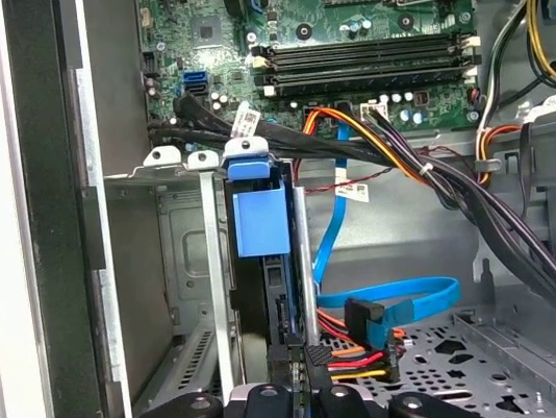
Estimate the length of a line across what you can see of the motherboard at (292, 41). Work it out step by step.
Real size ≈ 24.0 cm
Edges: (141, 41), (477, 41)
Size in pixels = 477 - 141 = 336 px
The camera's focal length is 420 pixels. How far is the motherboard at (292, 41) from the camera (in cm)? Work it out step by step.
Depth = focal length * real size / size in pixels = 420 * 24.0 / 336 = 30.0 cm
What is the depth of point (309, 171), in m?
0.307
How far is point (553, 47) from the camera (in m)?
0.312
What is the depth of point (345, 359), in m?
0.172
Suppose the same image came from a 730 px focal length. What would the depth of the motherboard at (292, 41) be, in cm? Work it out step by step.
Depth = focal length * real size / size in pixels = 730 * 24.0 / 336 = 52.1 cm
